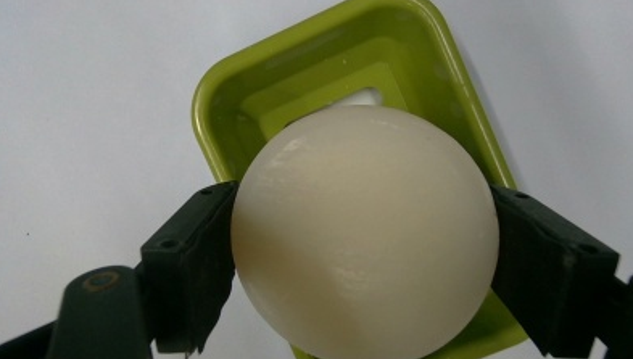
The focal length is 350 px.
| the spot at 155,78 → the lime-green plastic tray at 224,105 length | 5.2 cm |
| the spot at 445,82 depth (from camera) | 11.9 cm |
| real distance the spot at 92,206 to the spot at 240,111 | 8.7 cm |
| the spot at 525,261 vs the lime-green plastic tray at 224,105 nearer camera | The spot at 525,261 |
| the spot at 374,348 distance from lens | 7.8 cm |
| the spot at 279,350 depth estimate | 15.9 cm |
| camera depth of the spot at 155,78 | 15.6 cm |
